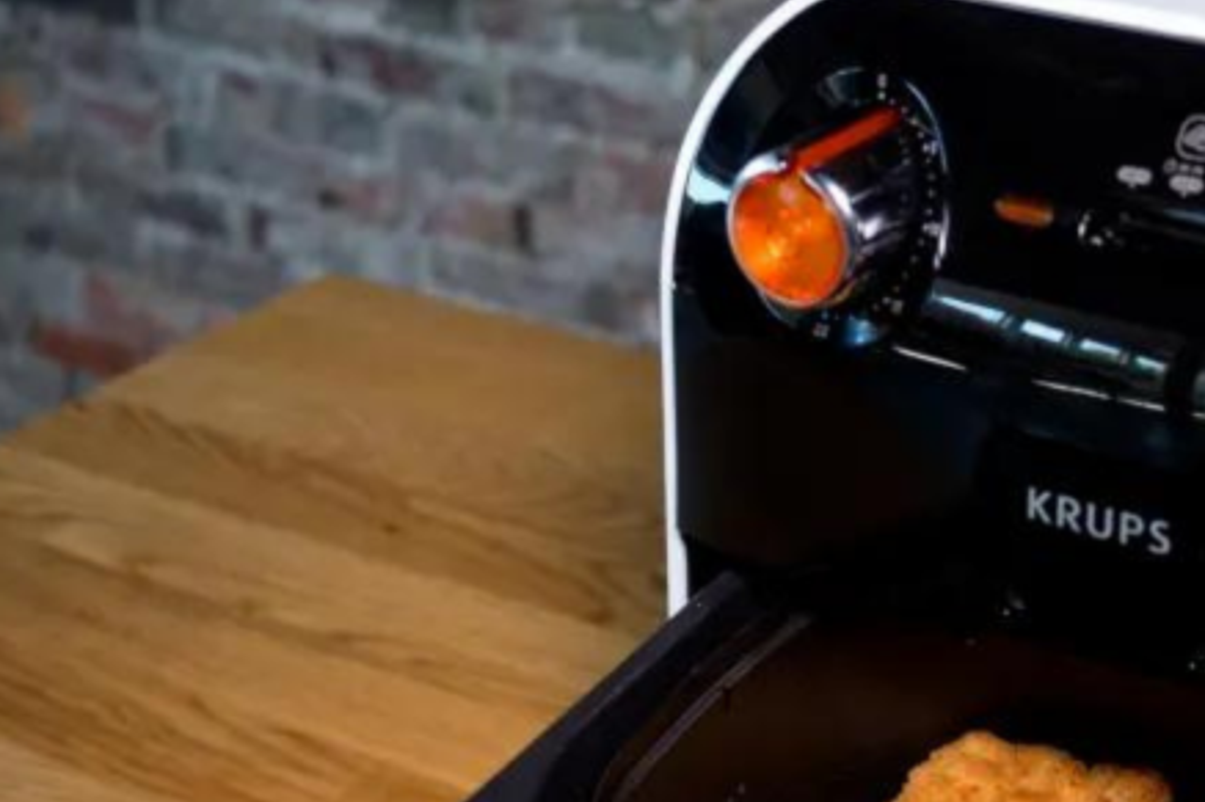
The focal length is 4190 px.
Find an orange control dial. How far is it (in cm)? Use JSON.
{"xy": [806, 216], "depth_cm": 96.4}
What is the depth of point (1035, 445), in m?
0.969
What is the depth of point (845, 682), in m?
1.029
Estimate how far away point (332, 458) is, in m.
1.338
